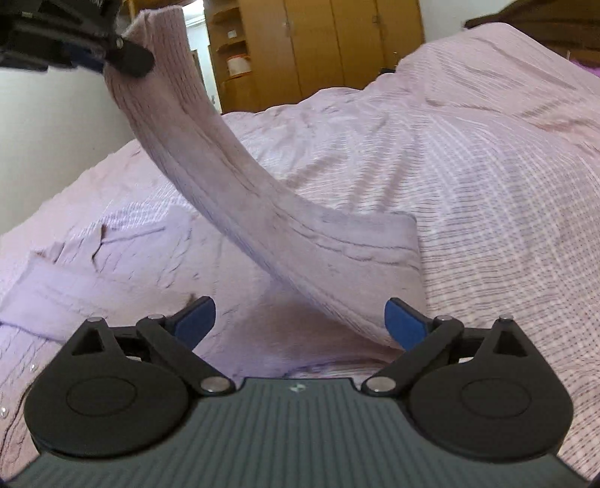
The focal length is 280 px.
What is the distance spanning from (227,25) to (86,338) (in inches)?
138.65

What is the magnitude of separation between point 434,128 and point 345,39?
245.4 centimetres

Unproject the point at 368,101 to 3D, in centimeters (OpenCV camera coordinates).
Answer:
(24.1, -45.7, 82.7)

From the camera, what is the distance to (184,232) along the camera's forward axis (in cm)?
32.0

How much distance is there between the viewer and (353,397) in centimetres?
5.4

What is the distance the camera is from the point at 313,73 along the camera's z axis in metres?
2.31

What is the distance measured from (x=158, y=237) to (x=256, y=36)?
2649mm

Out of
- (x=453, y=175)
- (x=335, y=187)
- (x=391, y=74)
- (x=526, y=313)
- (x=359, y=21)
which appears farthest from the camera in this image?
(x=359, y=21)

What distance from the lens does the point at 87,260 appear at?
313mm

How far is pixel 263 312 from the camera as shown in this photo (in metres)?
0.20

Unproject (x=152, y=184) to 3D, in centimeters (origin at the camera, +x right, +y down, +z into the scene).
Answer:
(-31.8, -11.9, 55.5)

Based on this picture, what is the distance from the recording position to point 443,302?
0.18 m

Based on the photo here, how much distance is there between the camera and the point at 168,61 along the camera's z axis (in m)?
0.16

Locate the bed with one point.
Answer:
(488, 158)

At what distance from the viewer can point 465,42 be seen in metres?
0.69

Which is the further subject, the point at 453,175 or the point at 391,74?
the point at 391,74

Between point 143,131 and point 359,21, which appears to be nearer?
point 143,131

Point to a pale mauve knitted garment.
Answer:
(240, 180)

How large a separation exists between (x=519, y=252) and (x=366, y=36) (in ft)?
9.03
